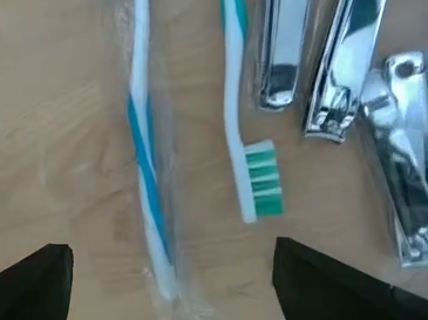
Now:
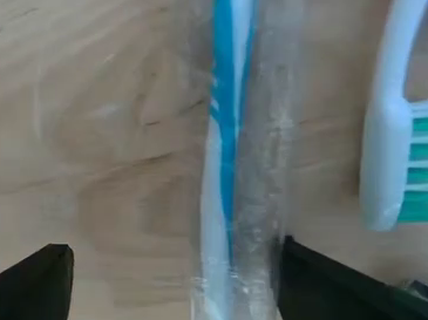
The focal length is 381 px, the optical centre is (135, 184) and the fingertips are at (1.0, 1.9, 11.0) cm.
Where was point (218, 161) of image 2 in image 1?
[145, 192]
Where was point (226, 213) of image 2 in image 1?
[157, 224]
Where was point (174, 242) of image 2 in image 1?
[135, 244]
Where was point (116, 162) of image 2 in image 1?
[92, 197]
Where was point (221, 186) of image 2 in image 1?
[150, 207]
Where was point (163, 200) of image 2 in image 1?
[123, 218]
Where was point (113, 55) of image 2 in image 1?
[82, 135]
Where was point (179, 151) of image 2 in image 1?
[128, 187]
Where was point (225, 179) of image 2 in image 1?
[152, 203]
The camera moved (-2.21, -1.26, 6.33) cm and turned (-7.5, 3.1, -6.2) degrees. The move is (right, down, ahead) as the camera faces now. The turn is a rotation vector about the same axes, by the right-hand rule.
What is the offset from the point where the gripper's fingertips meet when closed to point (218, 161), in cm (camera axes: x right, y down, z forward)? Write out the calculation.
Same point in image 1: (145, 192)
Lens distortion: small
With the camera's turn undone = (145, 192) rotated by (7.5, -3.1, 6.2) degrees = (126, 142)
Disparity in x = 126 − 218 = -92 px
Pixels from centre = 126 − 135 = -9 px
Depth = (focal length × move right − pixels from centre × move ahead) ÷ disparity = (381 × (-2.21) − (-9) × 6.33) ÷ (-92) = (-842.01 − (-56.97)) ÷ (-92) = -785.04 ÷ (-92) = 8.5 cm
Right of the camera = (x − centre x) × depth ÷ focal length = (218 − 135) × 8.5 ÷ 381 = 1.9 cm
Down from the camera = (y − centre y) × depth ÷ focal length = (161 − 184) × 8.5 ÷ 381 = -0.5 cm
Offset = (right, down, depth) − fingertips = (1.9, -0.5, 8.5) − (1.0, 1.9, 11.0) = (0.9, -2.4, -2.5) cm
Between the fingers? no
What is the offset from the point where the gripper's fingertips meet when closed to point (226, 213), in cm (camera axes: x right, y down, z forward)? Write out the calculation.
Same point in image 1: (157, 224)
Lens distortion: small
With the camera's turn undone = (157, 224) rotated by (7.5, -3.1, 6.2) degrees = (135, 175)
Disparity in x = 135 − 226 = -91 px
Pixels from centre = 135 − 135 = 0 px
Depth = (focal length × move right − pixels from centre × move ahead) ÷ disparity = (381 × (-2.21) − 0 × 6.33) ÷ (-91) = (-842.01 − 0) ÷ (-91) = -842.01 ÷ (-91) = 9.3 cm
Right of the camera = (x − centre x) × depth ÷ focal length = (226 − 135) × 9.3 ÷ 381 = 2.2 cm
Down from the camera = (y − centre y) × depth ÷ focal length = (213 − 184) × 9.3 ÷ 381 = 0.7 cm
Offset = (right, down, depth) − fingertips = (2.2, 0.7, 9.3) − (1.0, 1.9, 11.0) = (1.2, -1.2, -1.7) cm
Between the fingers? maybe
